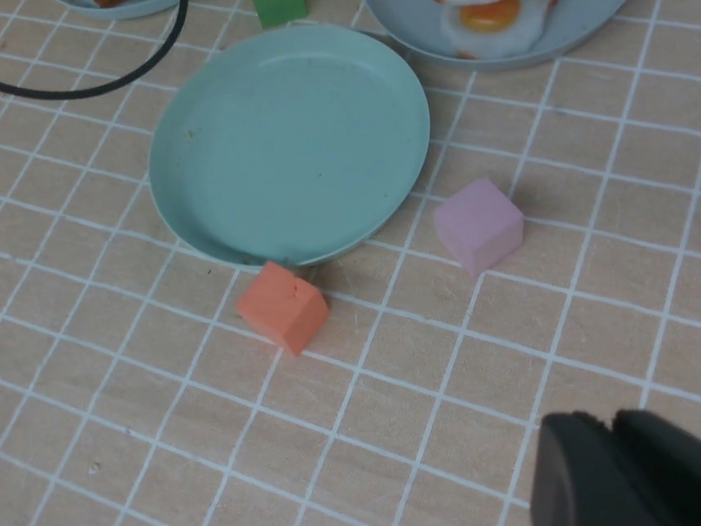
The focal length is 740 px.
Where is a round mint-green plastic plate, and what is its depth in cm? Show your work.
Pixel: (289, 148)
Edge pixels: (152, 145), (427, 145)
Apparent span = 427 - 152 = 275 px
Physical span ≈ 18.6 cm
Depth = focal length × physical span / apparent span = 740 × 18.6 / 275 = 50.1 cm
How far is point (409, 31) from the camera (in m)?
0.510
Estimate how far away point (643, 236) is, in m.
0.414
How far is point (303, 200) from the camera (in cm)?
47.4
